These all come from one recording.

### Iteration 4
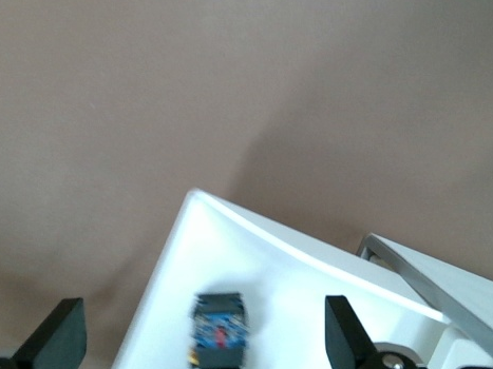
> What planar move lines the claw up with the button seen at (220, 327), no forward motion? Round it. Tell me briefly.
0 cm right and 7 cm down, then it's aligned.

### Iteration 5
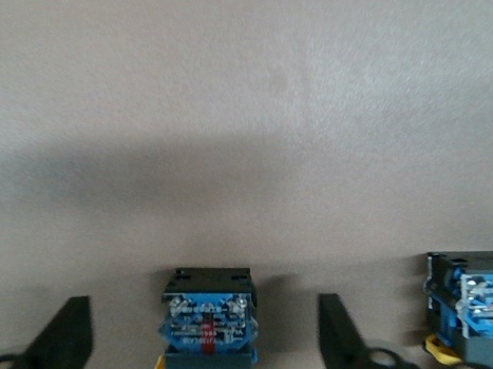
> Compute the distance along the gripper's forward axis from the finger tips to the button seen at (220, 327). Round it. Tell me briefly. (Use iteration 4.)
11 cm more.
